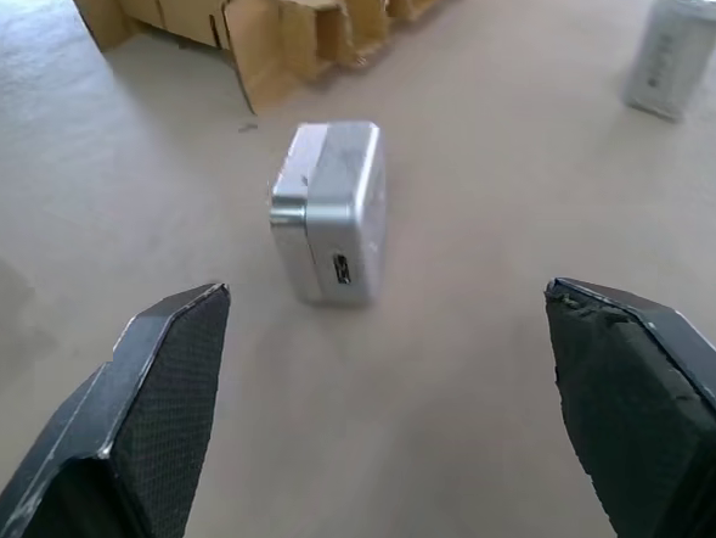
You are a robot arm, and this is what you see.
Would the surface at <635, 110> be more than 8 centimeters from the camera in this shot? Yep
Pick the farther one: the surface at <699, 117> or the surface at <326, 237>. The surface at <699, 117>, it's more distant.
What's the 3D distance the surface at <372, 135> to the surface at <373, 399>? My estimate is 7.2 centimeters.
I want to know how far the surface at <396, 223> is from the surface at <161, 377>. My estimate is 10.6 centimeters.
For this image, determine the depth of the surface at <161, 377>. 6.7 centimeters.
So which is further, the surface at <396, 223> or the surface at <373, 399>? My answer is the surface at <396, 223>.
